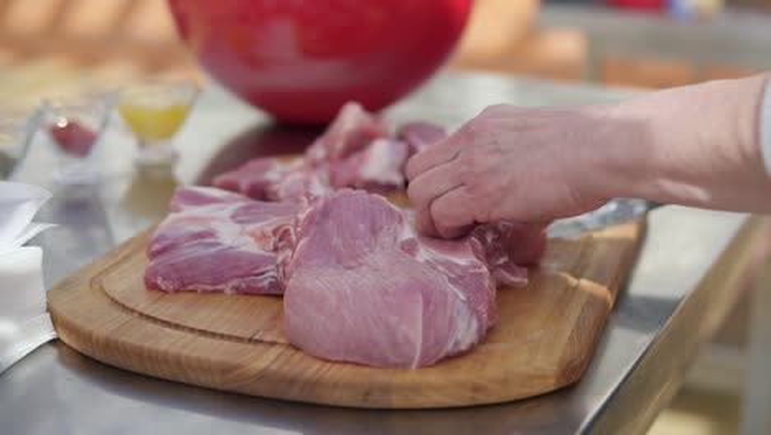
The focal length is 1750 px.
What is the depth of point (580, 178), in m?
1.117
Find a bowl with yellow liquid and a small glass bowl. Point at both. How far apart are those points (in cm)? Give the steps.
Bowl with yellow liquid: pixel (157, 117), depth ~ 149.3 cm
Small glass bowl: pixel (76, 134), depth ~ 143.6 cm
Difference across the image ~ 6.1 cm
Depth difference = 149.3 - 143.6 = 5.7 cm
Total distance = sqrt(difference across the image**2 + depth difference**2) = sqrt(6.1**2 + 5.7**2) = 8.3 cm
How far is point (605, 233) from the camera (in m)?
1.305
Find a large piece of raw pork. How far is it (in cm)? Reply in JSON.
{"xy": [381, 285], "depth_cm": 109.8}
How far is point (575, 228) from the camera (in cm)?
130.6
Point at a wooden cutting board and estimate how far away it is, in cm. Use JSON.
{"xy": [285, 371], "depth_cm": 106.1}
